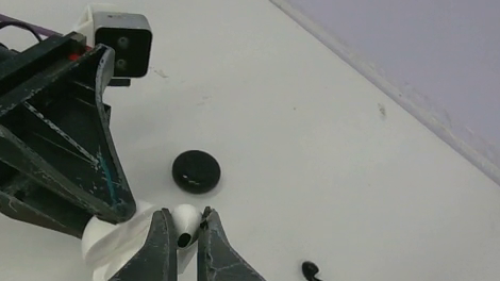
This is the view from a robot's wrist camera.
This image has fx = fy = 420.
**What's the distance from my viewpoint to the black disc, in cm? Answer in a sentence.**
It's 40.8 cm away.

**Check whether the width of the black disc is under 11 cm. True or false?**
true

